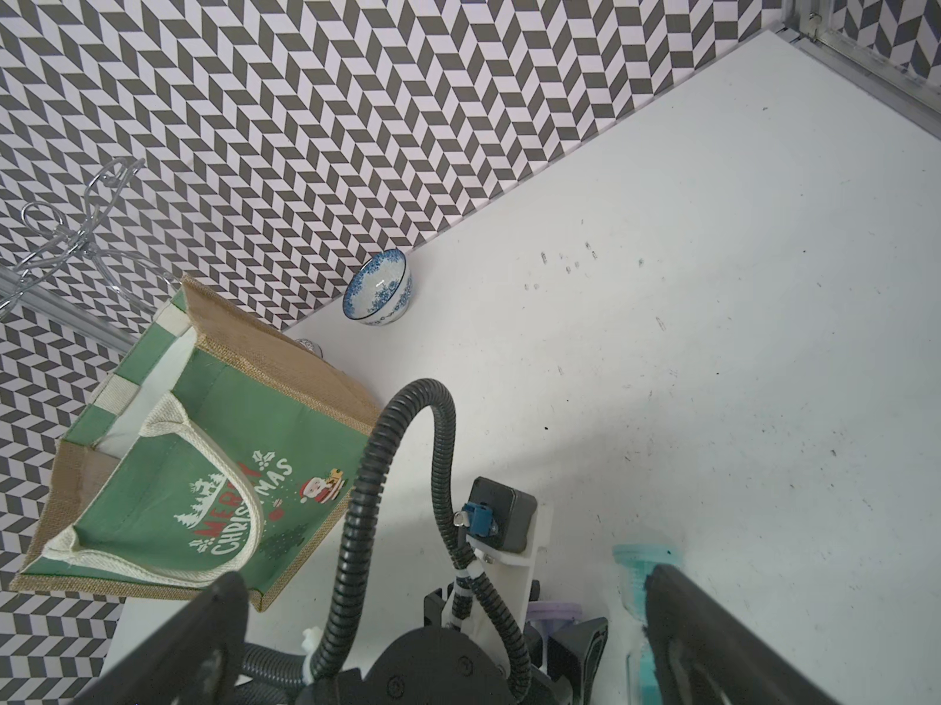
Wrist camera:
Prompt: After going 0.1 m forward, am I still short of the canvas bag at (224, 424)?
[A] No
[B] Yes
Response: B

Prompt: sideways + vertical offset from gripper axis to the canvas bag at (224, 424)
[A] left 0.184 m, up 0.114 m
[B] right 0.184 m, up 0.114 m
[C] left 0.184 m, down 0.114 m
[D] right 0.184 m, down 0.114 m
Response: C

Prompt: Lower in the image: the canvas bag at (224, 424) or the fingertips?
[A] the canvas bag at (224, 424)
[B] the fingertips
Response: B

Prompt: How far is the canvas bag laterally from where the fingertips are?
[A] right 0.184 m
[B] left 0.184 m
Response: B

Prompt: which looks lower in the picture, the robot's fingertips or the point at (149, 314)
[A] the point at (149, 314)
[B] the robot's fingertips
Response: B

